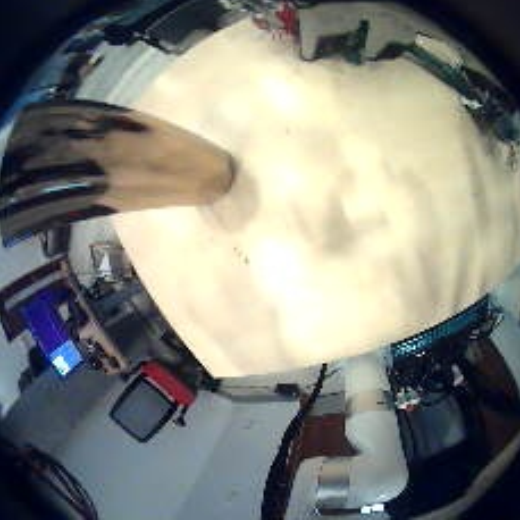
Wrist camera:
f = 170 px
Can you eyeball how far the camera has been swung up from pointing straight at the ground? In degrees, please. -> 23°
